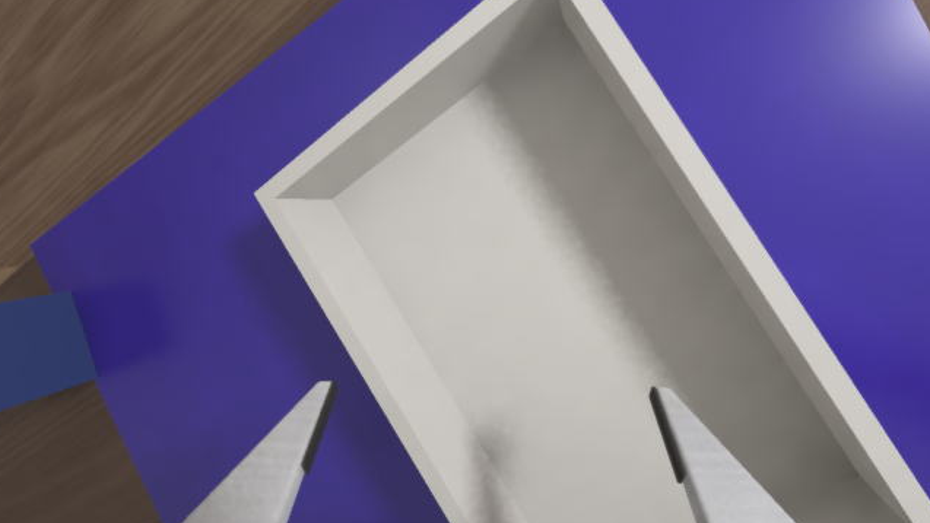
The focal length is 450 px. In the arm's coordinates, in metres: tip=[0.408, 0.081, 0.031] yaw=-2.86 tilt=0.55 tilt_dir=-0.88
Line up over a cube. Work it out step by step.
Cube: pixel (18, 354)
Where the gripper would land: (531, 325)
Error right in the picture ≈ -0.272 m
Error up in the picture ≈ -0.029 m
Picture right, in the arm's axes = (cos(yaw), sin(yaw)) = (cos(-2.86), sin(-2.86)) = (-0.961, -0.278)
Picture up, in the arm's axes = (-sin(yaw), cos(yaw)) = (0.278, -0.961)
Move = error right * picture right + error up * picture up = -0.272 * (-0.961, -0.278) + (-0.029) * (0.278, -0.961) = (0.253, 0.103) m
Target = tip + move = (0.408, 0.081) + (0.253, 0.103) = (0.661, 0.184) m
Distance to move = sqrt(0.253^2 + 0.103^2) = 0.273 m
Already lined up (within 0.02 m)? 0.273 >= 0.02, so no
